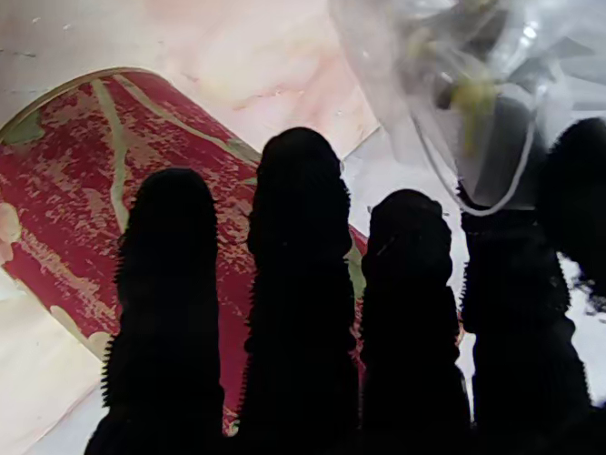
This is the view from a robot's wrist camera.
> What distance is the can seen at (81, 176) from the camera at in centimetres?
18.4 cm
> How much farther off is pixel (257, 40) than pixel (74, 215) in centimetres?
9.6 cm
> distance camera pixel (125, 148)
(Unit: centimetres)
18.7 cm
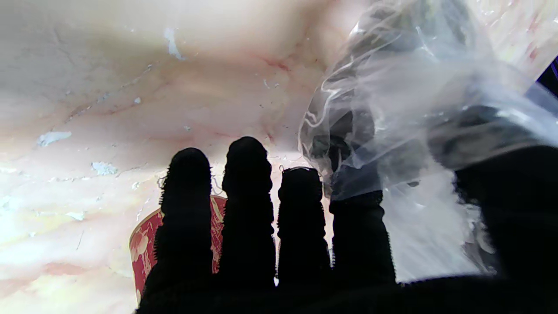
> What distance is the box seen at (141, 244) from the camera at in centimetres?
19.9 cm
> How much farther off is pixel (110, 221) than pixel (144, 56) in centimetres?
5.6 cm
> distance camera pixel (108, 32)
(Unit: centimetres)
11.9 cm
